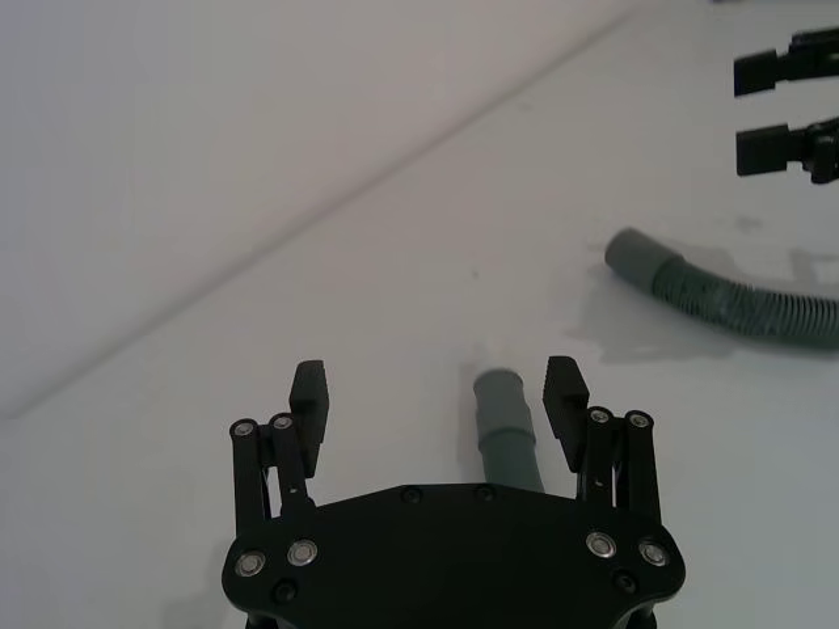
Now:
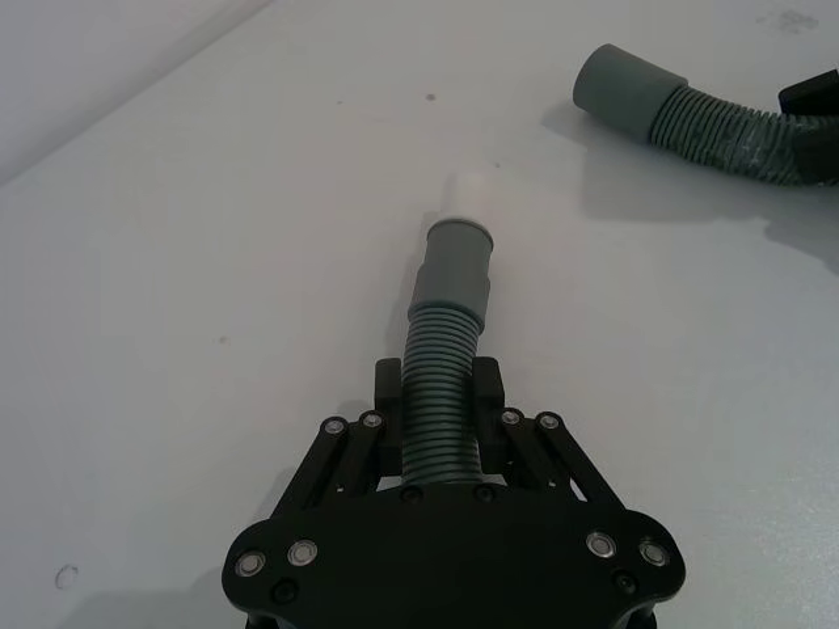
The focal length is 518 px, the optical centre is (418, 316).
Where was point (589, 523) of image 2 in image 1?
on the gripper
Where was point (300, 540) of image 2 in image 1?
on the gripper
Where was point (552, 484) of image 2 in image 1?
on the gripper
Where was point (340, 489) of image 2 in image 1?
on the gripper
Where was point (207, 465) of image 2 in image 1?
hidden
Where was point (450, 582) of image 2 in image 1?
on the gripper
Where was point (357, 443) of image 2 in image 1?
on the gripper
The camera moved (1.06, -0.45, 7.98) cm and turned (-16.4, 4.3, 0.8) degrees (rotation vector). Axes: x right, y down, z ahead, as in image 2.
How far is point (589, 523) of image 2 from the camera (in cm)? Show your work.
In image 1: it moves with the camera, so can't triangulate
Depth by eye ~ 10.1 cm
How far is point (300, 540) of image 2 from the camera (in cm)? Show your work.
In image 1: it moves with the camera, so can't triangulate
Depth by eye ~ 9.7 cm
